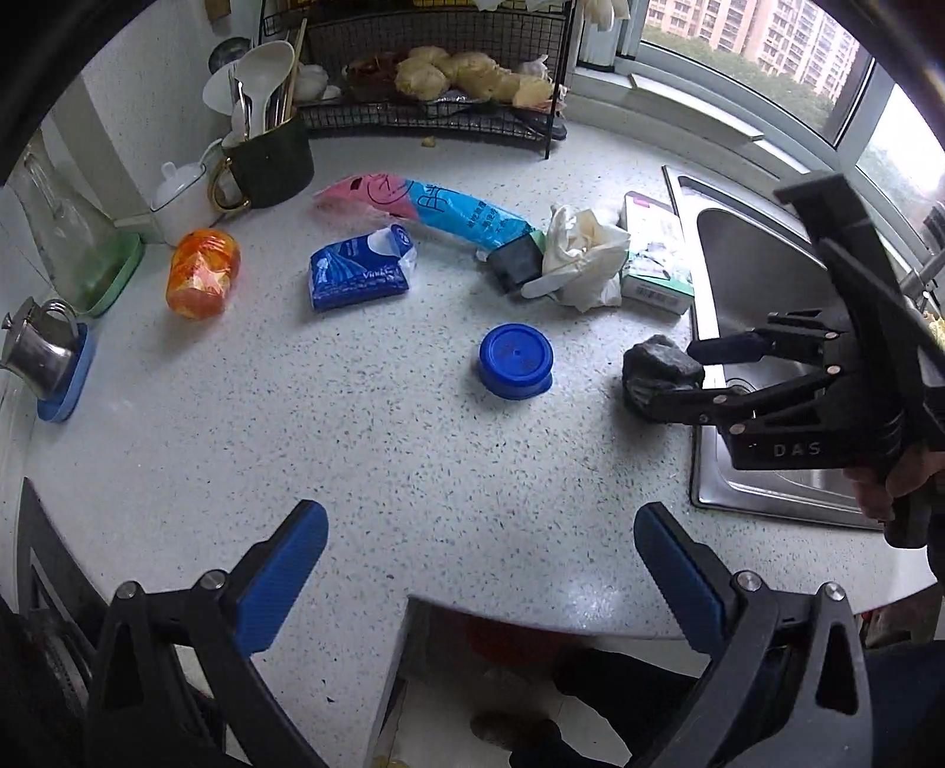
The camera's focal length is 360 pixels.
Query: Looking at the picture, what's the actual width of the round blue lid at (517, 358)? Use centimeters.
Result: 4.1 cm
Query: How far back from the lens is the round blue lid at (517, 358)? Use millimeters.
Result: 203 mm
